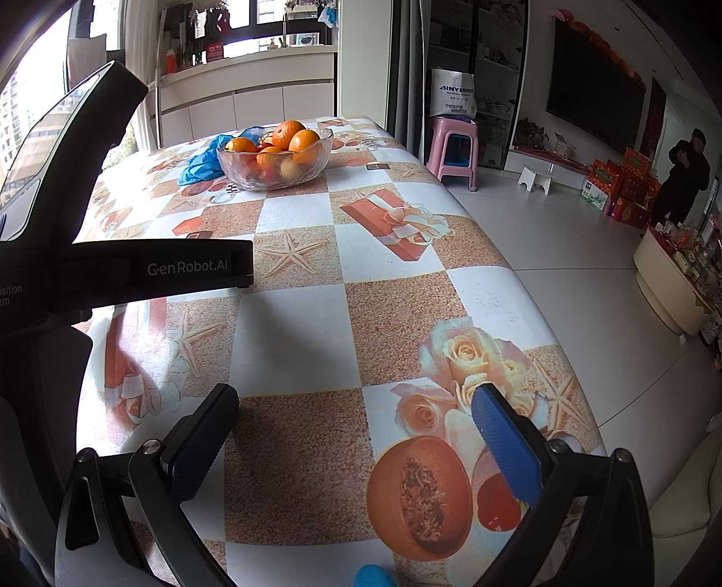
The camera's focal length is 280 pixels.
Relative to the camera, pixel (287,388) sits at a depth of 123 millimetres.
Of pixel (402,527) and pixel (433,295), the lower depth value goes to pixel (402,527).
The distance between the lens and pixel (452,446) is 103 millimetres.
